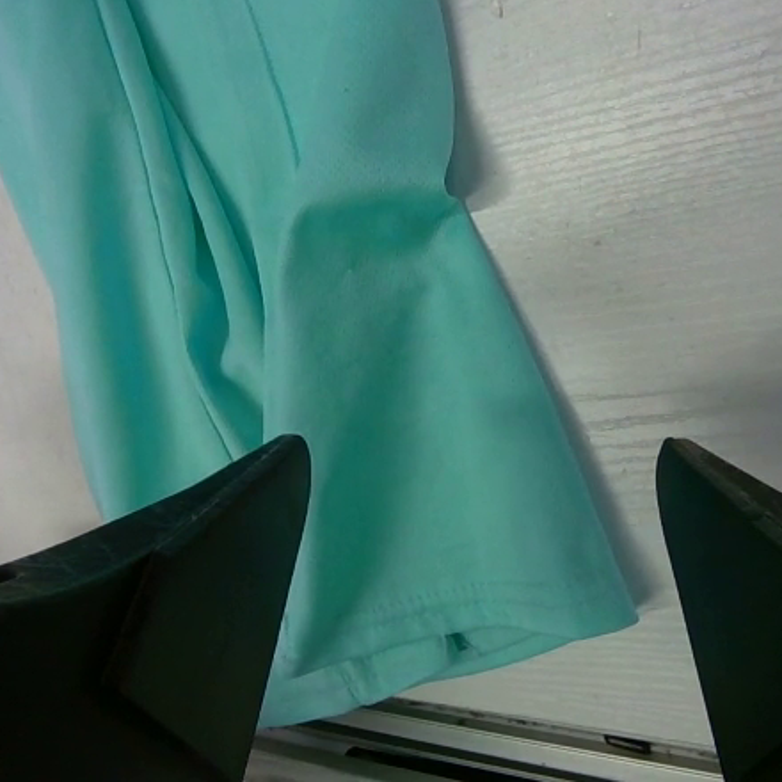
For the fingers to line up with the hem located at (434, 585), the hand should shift 1.2cm left.
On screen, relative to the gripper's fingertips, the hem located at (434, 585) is lower.
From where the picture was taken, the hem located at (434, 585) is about 21.5cm away.
